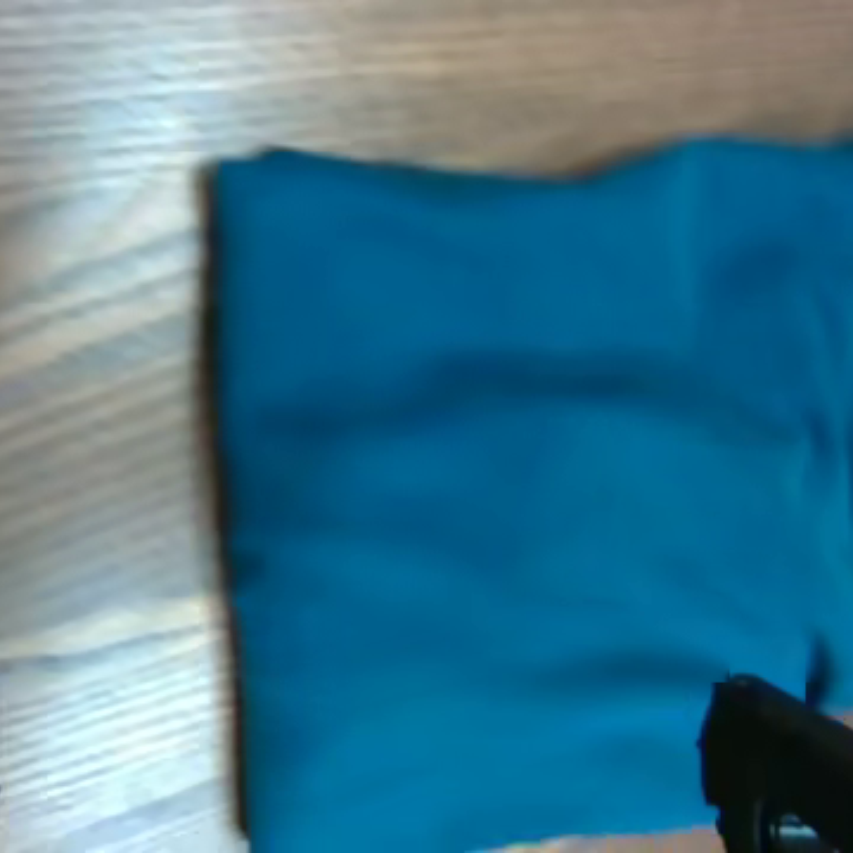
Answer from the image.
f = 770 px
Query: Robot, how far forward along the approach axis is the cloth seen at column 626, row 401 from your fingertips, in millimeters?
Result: Roughly 156 mm.
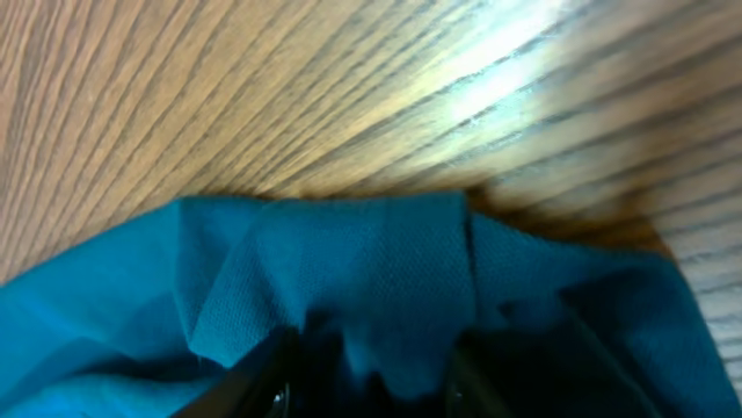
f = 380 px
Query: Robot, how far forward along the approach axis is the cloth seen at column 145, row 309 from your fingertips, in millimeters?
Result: Roughly 67 mm.
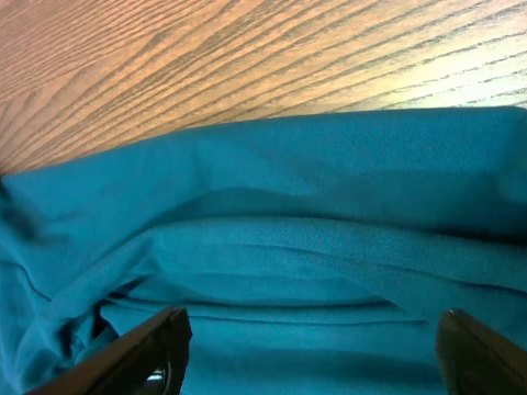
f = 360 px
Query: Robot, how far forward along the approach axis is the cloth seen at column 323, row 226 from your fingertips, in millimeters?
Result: Roughly 95 mm.
